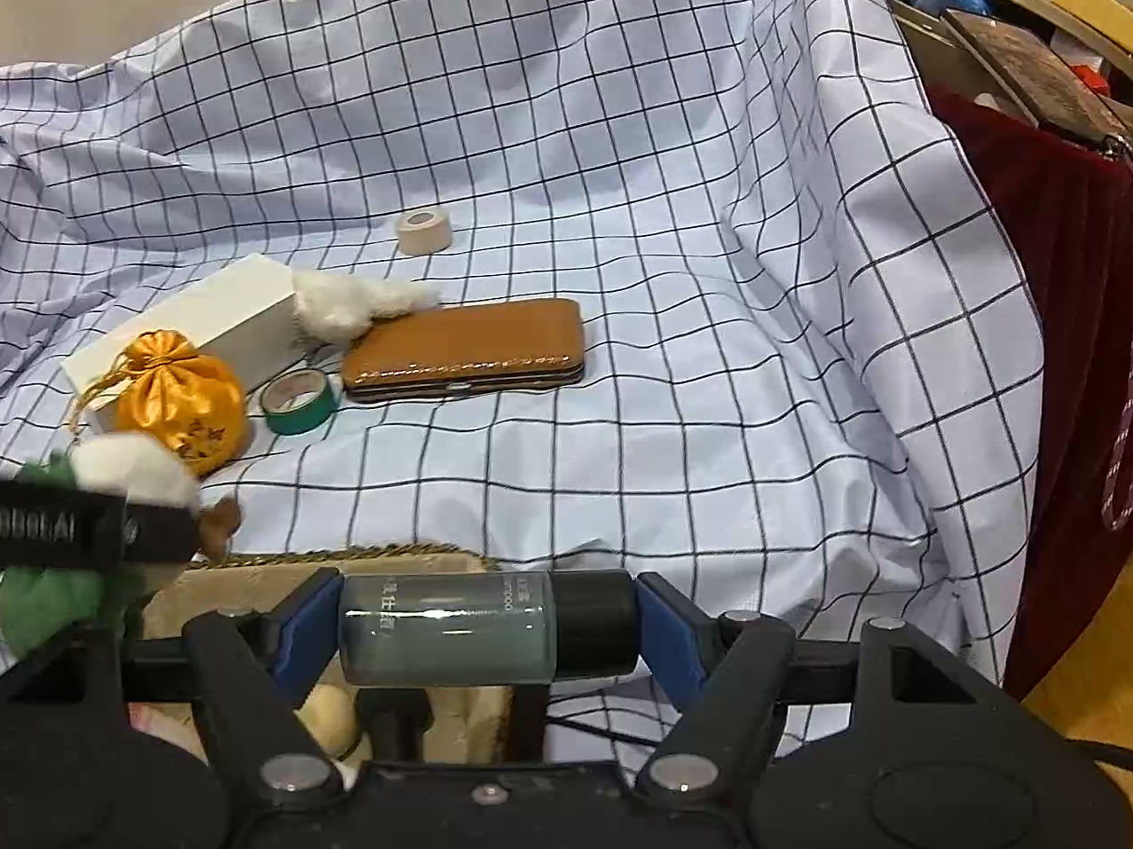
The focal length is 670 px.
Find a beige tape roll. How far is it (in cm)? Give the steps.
Position in the image: (424, 231)
Opposite edges: (397, 236), (451, 228)
Size in the image = sqrt((451 - 397)^2 + (236 - 228)^2) = 55 px
Actual size ≈ 4.6 cm
Distance = focal length * actual size / size in the image = 670 * 4.6 / 55 = 56.0 cm
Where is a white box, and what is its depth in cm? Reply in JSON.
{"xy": [237, 315], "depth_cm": 41.5}
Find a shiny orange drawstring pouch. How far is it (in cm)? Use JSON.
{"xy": [183, 395], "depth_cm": 34.6}
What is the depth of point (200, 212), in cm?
58.4
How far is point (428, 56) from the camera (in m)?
0.524
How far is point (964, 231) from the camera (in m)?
0.238
